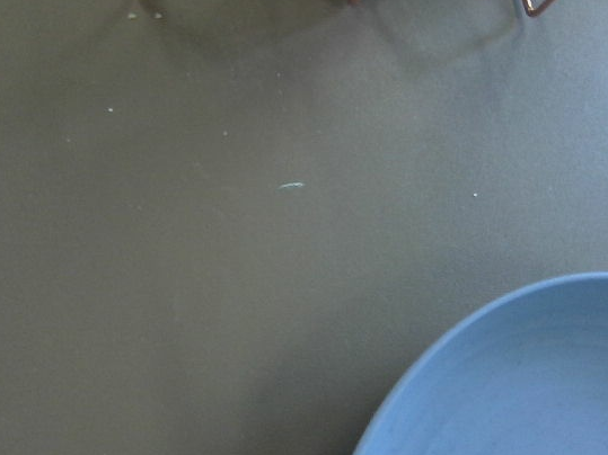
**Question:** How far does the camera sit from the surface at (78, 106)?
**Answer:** 18.7 cm

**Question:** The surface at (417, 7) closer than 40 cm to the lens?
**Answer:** yes

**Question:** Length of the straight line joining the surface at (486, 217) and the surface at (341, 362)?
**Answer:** 8.5 cm

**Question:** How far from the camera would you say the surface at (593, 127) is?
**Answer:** 24.2 cm

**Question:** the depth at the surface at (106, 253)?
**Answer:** 17.4 cm

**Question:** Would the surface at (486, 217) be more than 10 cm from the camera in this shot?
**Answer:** yes

